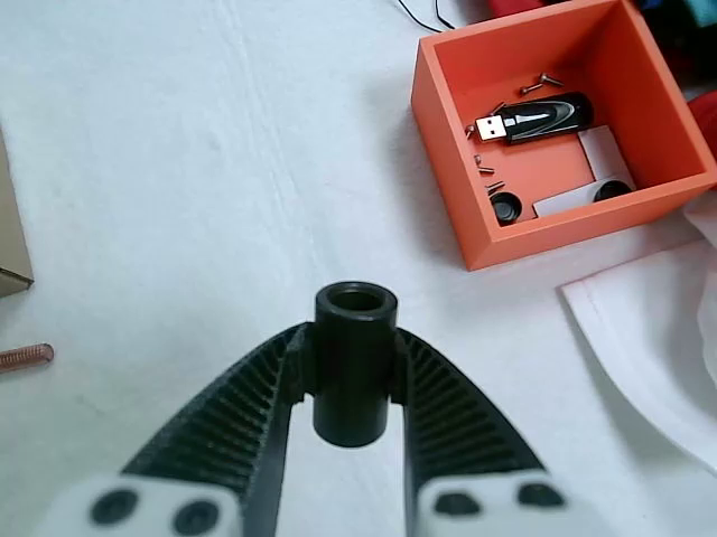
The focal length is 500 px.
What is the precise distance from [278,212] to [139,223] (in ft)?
0.233

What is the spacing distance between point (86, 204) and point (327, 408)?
196 millimetres

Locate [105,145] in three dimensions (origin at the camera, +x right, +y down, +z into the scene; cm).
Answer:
(-14.0, -6.6, 27.1)

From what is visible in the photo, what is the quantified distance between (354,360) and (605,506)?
0.531ft

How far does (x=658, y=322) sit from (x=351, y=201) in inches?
6.27

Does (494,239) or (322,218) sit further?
(322,218)

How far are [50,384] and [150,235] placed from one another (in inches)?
3.30

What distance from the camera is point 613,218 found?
8.78 inches

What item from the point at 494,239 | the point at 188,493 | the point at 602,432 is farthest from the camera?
the point at 602,432

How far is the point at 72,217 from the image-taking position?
26.1 centimetres

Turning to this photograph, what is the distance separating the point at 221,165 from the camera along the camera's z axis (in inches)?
10.50

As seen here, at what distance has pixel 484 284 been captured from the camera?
0.248 meters

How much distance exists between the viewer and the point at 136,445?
0.232 metres

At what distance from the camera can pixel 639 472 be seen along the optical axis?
0.225 m

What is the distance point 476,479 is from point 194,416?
0.054m

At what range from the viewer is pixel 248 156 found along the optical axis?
26.8 cm

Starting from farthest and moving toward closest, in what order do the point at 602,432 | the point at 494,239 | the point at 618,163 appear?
the point at 618,163 > the point at 602,432 > the point at 494,239

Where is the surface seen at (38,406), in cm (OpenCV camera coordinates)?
(-15.5, 6.5, 23.7)

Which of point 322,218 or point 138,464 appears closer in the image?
point 138,464

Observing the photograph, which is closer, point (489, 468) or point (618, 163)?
point (489, 468)

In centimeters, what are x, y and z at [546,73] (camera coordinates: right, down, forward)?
(9.5, -10.5, 27.2)

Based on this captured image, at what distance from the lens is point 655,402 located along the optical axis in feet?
0.741

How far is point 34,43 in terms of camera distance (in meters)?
0.289
